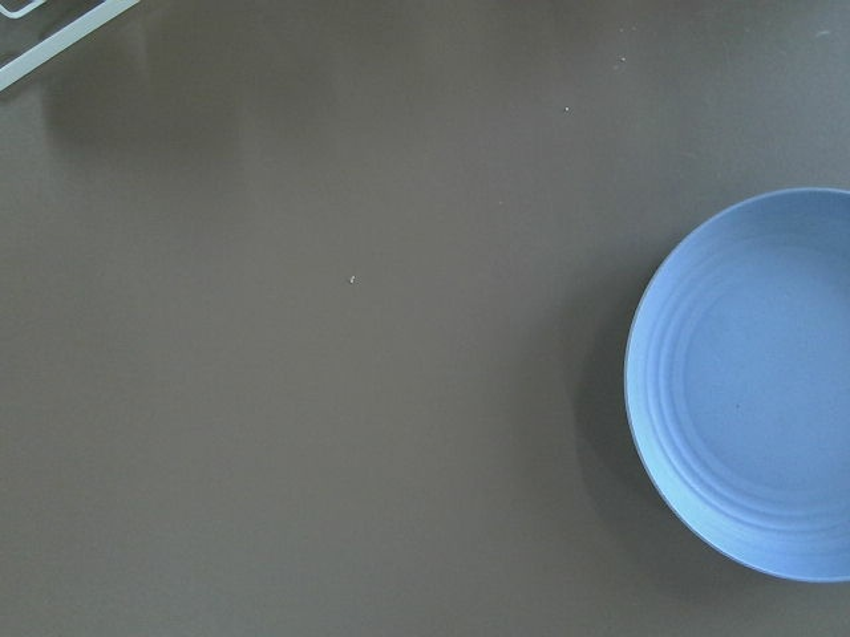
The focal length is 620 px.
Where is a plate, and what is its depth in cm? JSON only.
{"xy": [757, 386], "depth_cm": 37.9}
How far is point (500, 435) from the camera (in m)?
0.38
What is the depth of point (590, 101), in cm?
39.0
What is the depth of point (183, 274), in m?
0.38
